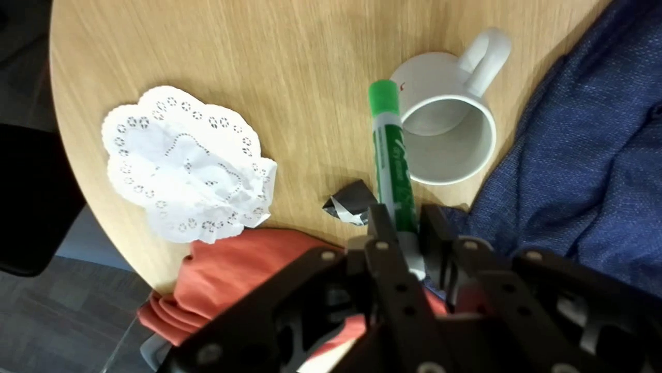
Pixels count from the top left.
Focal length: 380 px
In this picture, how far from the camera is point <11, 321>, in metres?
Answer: Approximately 1.904 metres
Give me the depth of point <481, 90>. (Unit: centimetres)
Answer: Approximately 29.9 centimetres
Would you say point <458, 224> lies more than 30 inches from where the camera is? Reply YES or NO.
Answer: NO
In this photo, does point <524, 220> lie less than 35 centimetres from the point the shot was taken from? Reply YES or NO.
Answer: NO
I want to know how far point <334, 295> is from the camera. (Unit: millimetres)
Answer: Approximately 119 millimetres
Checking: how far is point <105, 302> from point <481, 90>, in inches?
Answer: Approximately 76.5 inches
